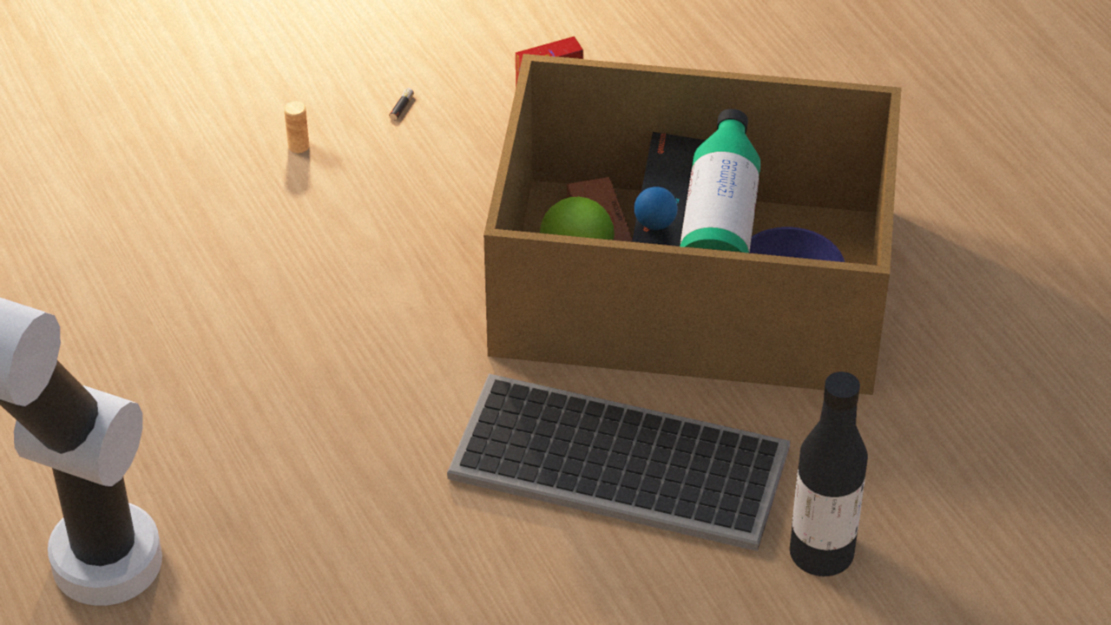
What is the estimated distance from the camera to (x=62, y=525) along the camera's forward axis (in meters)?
2.29

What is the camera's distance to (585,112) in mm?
2561

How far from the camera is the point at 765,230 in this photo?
254.8cm

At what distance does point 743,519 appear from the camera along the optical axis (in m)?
2.31

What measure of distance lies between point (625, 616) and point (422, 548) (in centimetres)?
20.2

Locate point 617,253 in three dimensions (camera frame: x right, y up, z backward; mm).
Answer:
(58, 55, -2345)

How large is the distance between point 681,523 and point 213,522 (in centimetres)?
43.6

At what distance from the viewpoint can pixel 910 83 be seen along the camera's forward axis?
9.023 feet

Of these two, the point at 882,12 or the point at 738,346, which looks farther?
the point at 882,12

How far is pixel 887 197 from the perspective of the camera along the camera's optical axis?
238.5 cm

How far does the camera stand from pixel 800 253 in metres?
2.55

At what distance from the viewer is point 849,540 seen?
2.26m

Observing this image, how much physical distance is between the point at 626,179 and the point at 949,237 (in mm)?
341

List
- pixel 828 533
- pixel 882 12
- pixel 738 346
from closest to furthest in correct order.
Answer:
pixel 828 533, pixel 738 346, pixel 882 12

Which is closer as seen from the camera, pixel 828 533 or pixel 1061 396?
pixel 828 533

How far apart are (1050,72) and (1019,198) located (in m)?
0.21

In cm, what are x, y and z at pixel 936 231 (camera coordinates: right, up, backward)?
(39.5, 8.4, -259.4)

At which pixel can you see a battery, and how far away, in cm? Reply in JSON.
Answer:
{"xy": [401, 104], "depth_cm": 271.3}
